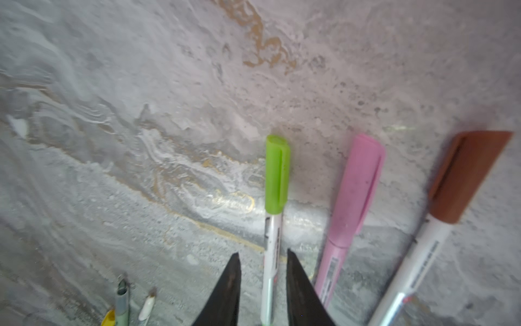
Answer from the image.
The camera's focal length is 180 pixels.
Would pushing the brown cap at pixel (468, 174) toward the gripper mean moving it rightward in the camera's view?
=> no
Putting the lime cap at pixel (277, 174) and the brown cap at pixel (468, 174) in a lunchbox without changing their sideways order in the image, on which side does the lime cap at pixel (277, 174) end up: left or right?
=> left
Is the horizontal gap from the pink pen at pixel (352, 198) to the right edge bigger than half the image width?
=> no
Is the pink pen at pixel (352, 198) inside a full-height crop that spans from the image's right edge to the gripper?
=> yes
